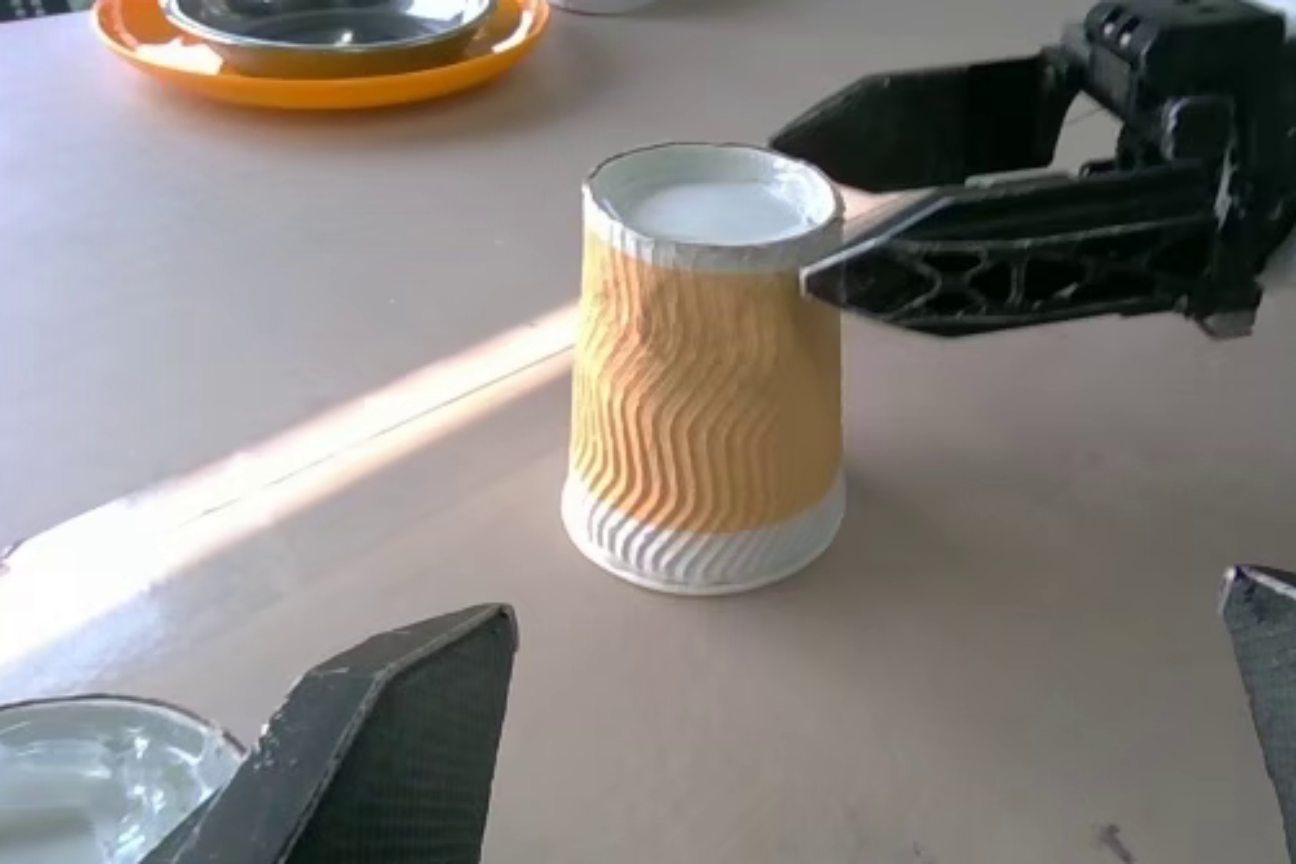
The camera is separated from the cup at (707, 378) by 8.9 in.
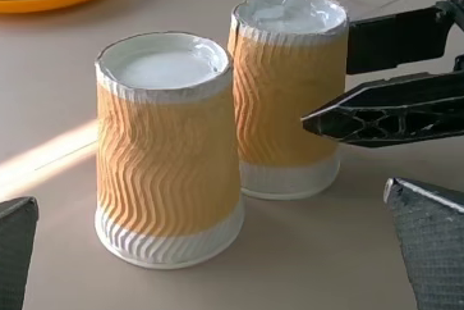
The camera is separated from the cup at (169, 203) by 8.7 in.
